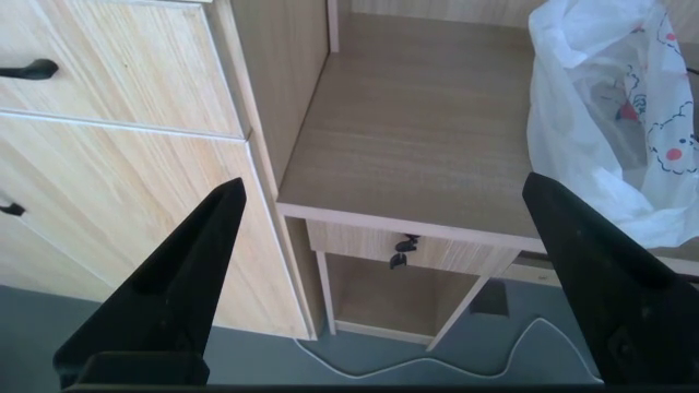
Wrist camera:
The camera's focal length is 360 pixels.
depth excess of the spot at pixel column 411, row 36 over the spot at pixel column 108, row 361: 60 cm
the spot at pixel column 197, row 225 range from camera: 10 cm
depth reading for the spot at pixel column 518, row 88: 57 cm
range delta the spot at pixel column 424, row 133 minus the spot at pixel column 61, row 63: 21 cm
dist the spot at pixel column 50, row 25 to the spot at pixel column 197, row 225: 29 cm
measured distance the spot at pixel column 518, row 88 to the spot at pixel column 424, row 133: 19 cm
